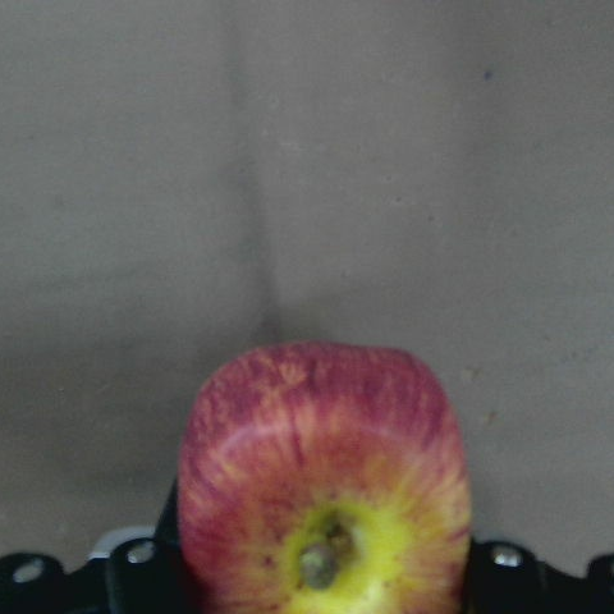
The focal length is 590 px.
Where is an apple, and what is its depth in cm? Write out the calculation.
Pixel: (324, 495)
Opposite edges: (178, 477), (467, 477)
Apparent span = 467 − 178 = 289 px
Physical span ≈ 5.3 cm
Distance from the camera = focal length × physical span ÷ apparent span = 590 × 5.3 ÷ 289 = 10.8 cm
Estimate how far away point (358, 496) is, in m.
0.10
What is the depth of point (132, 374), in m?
0.15
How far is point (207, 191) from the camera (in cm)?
13.8
